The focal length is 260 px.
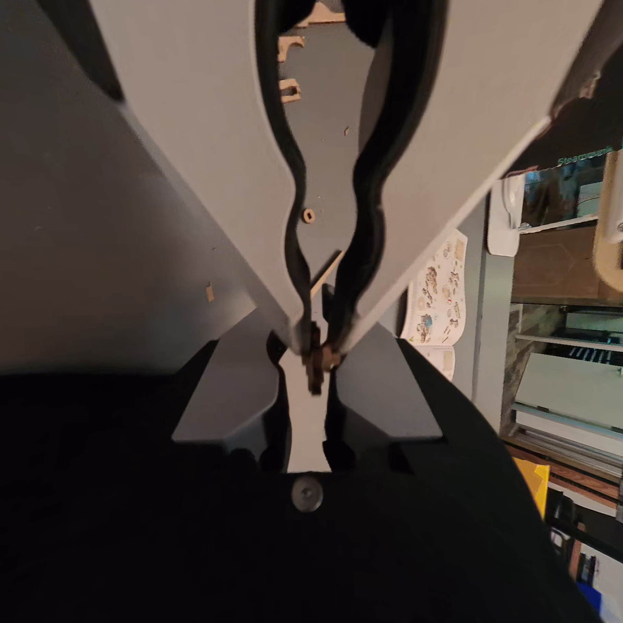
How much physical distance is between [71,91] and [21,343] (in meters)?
0.103

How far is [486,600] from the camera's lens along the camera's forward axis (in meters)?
0.038

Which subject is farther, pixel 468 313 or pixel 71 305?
pixel 468 313

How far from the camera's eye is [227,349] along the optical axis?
0.091 m

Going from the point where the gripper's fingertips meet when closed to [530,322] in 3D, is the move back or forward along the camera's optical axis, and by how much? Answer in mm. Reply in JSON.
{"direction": "forward", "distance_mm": 3623}

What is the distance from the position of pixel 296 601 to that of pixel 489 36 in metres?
0.081

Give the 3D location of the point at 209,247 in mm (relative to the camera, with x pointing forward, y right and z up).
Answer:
(145, -57, 36)

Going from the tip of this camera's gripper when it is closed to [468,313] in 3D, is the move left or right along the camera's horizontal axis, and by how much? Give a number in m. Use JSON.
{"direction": "right", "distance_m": 0.237}

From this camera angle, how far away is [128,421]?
0.366 feet

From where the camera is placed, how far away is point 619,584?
281.0 cm

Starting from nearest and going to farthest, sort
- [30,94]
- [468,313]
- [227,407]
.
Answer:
[227,407]
[30,94]
[468,313]

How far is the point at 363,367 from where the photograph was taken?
83 millimetres

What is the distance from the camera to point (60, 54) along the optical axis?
102mm

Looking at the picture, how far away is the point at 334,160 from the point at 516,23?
182mm

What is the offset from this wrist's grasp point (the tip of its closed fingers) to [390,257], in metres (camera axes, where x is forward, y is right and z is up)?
(-0.103, 0.017, -0.003)

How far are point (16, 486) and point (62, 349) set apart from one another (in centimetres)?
4.9

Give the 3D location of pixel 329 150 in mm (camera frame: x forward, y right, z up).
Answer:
(193, 13, 119)

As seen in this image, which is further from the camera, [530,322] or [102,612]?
[530,322]

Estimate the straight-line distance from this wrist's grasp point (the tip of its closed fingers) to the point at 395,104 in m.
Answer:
0.114

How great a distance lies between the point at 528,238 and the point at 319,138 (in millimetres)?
2799

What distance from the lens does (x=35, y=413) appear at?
94 millimetres

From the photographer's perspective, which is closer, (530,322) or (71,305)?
(71,305)

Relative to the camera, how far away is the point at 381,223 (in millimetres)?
47

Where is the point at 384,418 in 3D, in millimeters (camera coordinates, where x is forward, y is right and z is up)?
(68, 19, -28)

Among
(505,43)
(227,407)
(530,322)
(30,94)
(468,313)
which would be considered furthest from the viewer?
(530,322)

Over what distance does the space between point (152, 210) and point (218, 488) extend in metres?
0.127

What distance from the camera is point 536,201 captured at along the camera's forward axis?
259.7 centimetres
